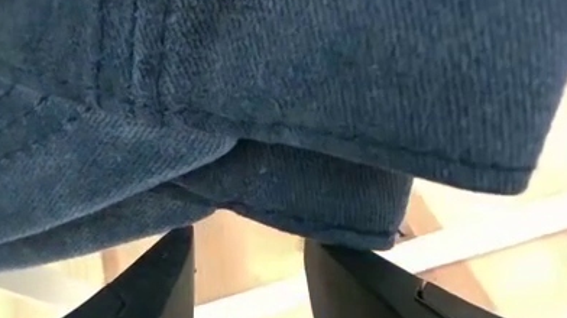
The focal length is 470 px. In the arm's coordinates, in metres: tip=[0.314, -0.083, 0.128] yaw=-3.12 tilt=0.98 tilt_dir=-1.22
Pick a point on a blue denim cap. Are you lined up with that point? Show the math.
Blue denim cap: at (32, 65)
Spot straight below the gripper: (260, 249)
Offset right in the picture ≈ -0.021 m
Offset up in the picture ≈ 0.018 m
Picture right, in the arm's axes = (cos(yaw), sin(yaw)) = (cos(-3.12), sin(-3.12)) = (-1.000, -0.022)
Picture up, in the arm's axes = (-sin(yaw), cos(yaw)) = (0.022, -1.000)
Move = offset right × picture right + offset up × picture up = -0.021 × (-1.000, -0.022) + 0.018 × (0.022, -1.000) = (0.021, -0.018) m
Goal = tip + move = (0.314, -0.083) + (0.021, -0.018) = (0.335, -0.101) m
Distance to move = √(0.021² + (-0.018)²) = 0.028 m
Lined up (within 0.02 m)? 0.028 ≥ 0.02, so no
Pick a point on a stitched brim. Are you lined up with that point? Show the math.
Stitched brim: at (0, 159)
Spot straight below the gripper: (260, 249)
Offset right in the picture ≈ -0.038 m
Offset up in the picture ≈ 0.010 m
Picture right, in the arm's axes = (cos(yaw), sin(yaw)) = (cos(-3.12), sin(-3.12)) = (-1.000, -0.022)
Picture up, in the arm's axes = (-sin(yaw), cos(yaw)) = (0.022, -1.000)
Move = offset right × picture right + offset up × picture up = -0.038 × (-1.000, -0.022) + 0.010 × (0.022, -1.000) = (0.038, -0.009) m
Goal = tip + move = (0.314, -0.083) + (0.038, -0.009) = (0.352, -0.092) m
Distance to move = √(0.038² + (-0.009)²) = 0.039 m
Lined up (within 0.02 m)? 0.039 ≥ 0.02, so no
